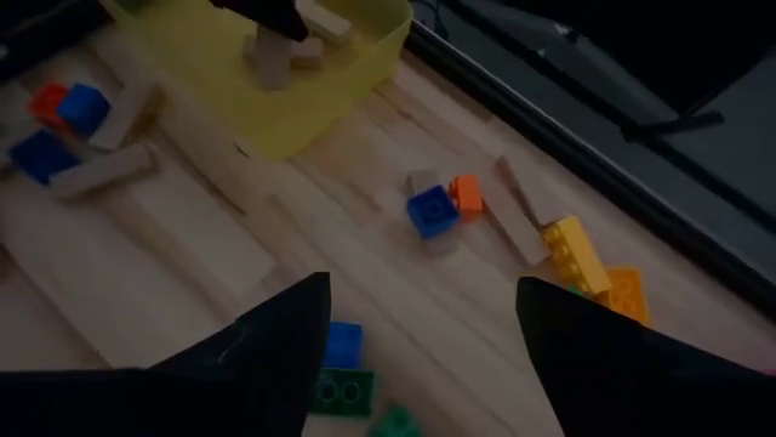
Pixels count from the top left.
(1) The gripper is over the green studded brick seen at (346, 386) and must go to the tan wooden block seen at (109, 169). Which way across the image should it move, right or left?
Solution: Left
(2) If the green studded brick seen at (346, 386) is pushed straight away from the orange brick seen at (464, 186), which way does the green studded brick seen at (346, 386) slide in the image, left or right?
Solution: Left
(3) Should a person facing the camera turn left to look at the tan wooden block seen at (109, 169)?
Solution: No
